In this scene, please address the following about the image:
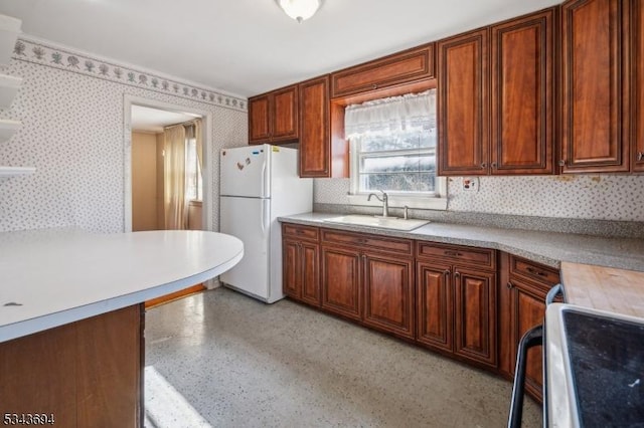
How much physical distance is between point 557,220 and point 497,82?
1.05m

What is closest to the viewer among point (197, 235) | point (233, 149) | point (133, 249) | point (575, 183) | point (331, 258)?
point (133, 249)

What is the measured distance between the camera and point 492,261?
192 centimetres

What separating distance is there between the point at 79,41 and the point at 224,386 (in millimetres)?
2785

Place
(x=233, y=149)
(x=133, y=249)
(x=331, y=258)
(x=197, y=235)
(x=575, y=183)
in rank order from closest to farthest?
1. (x=133, y=249)
2. (x=197, y=235)
3. (x=575, y=183)
4. (x=331, y=258)
5. (x=233, y=149)

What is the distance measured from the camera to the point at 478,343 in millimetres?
2002

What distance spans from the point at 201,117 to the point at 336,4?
2170 mm

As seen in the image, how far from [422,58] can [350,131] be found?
0.92 meters

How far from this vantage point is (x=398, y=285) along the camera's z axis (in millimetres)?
2352

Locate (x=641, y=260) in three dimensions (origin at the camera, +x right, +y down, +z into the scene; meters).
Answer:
(1.50, 0.22, 1.42)

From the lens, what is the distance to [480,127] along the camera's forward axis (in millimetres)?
2145

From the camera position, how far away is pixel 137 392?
1.12m

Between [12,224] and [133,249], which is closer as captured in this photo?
[133,249]

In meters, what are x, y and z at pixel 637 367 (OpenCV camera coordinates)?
(0.57, 0.28, 0.55)

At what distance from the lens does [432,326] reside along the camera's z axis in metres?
2.20

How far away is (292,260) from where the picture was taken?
313 cm

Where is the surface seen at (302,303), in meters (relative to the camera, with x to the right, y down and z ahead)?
(-0.20, 0.93, 3.13)

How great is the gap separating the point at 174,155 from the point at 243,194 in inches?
113

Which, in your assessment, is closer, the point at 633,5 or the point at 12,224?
the point at 633,5

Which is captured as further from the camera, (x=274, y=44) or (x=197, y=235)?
(x=274, y=44)

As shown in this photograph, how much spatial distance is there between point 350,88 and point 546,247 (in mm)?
2018

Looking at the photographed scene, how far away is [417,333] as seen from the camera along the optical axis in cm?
228

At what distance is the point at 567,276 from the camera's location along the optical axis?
4.11 ft
